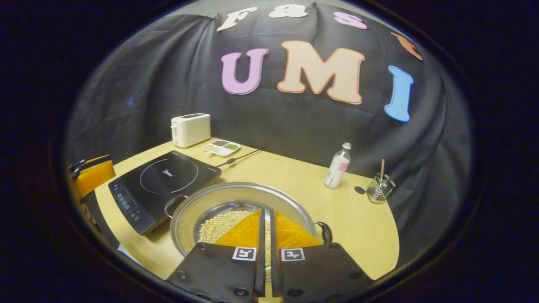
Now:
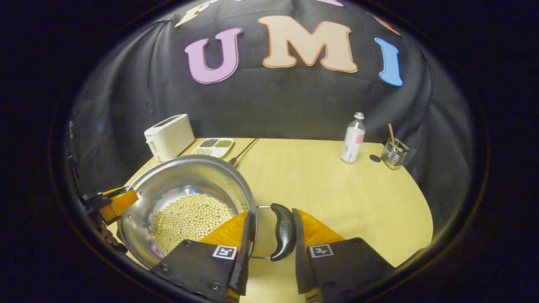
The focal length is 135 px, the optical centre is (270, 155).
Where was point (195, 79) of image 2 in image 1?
[224, 87]
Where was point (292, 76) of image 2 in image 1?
[299, 101]
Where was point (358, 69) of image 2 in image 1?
[362, 101]
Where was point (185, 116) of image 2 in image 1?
[208, 116]
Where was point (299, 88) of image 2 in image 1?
[304, 113]
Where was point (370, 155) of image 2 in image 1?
[356, 187]
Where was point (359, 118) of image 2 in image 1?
[346, 148]
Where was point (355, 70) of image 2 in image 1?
[359, 101]
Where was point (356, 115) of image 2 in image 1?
[344, 145]
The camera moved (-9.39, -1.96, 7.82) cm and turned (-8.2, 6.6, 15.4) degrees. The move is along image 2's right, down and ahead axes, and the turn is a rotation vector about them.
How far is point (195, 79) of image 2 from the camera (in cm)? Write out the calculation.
Match in image 1: (224, 87)
Lens distortion: too large to triangulate
Estimated depth ≈ 45.1 cm
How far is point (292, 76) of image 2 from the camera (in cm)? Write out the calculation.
Match in image 1: (299, 101)
Lens distortion: too large to triangulate
Estimated depth ≈ 42.7 cm
